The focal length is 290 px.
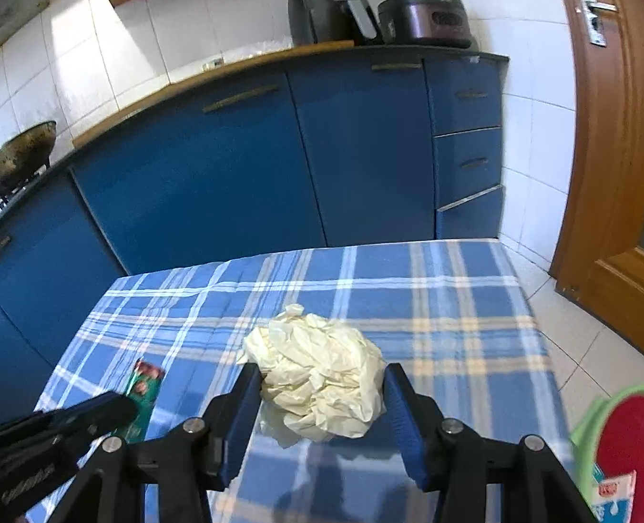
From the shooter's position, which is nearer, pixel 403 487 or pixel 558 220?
pixel 403 487

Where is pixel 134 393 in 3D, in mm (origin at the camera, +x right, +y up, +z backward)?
(-122, -81, -146)

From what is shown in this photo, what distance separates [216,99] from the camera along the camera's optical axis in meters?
0.470

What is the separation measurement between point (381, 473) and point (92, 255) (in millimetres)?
637

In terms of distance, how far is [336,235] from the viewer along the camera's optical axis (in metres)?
0.749

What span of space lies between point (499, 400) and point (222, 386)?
200 millimetres

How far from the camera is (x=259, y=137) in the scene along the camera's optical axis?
1.790ft

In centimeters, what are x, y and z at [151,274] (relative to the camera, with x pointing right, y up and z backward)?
(-24.8, -1.3, -37.7)

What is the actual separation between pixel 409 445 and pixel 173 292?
32.8cm

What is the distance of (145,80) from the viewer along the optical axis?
2.360 feet

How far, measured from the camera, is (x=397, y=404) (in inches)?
3.53

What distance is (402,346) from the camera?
0.199 meters

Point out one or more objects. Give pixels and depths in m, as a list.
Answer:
- crumpled cream-white paper ball [320,380]: 0.101 m

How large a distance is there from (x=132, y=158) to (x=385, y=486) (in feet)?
1.977

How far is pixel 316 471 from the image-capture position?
14.0cm

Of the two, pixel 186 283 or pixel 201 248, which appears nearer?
pixel 186 283

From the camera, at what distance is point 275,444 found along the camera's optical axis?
158mm

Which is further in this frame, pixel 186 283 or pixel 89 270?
pixel 89 270
